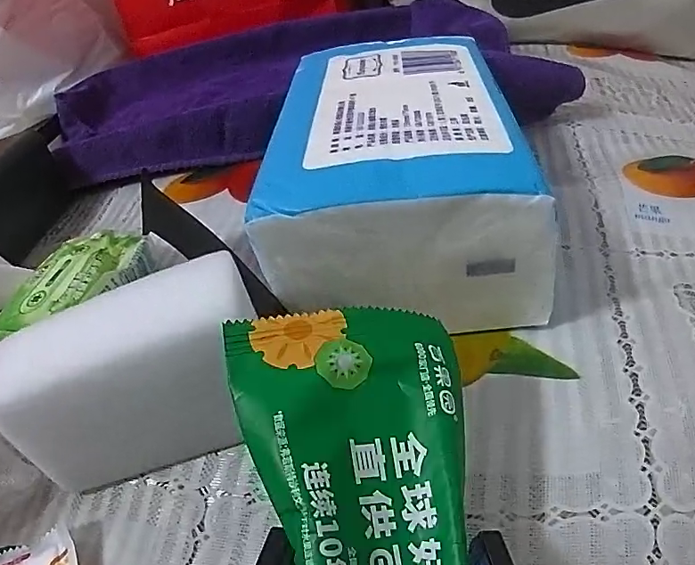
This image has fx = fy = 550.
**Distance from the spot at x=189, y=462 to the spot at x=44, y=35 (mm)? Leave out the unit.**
510

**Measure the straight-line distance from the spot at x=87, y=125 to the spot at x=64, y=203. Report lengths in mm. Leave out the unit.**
140

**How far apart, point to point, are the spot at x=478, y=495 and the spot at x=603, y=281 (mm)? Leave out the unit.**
100

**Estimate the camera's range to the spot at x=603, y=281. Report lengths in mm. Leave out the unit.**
187

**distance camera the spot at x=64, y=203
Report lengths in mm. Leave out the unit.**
324

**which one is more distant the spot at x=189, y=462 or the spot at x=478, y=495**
spot at x=189, y=462

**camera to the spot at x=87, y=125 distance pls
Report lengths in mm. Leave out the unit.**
428

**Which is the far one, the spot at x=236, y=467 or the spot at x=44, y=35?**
spot at x=44, y=35

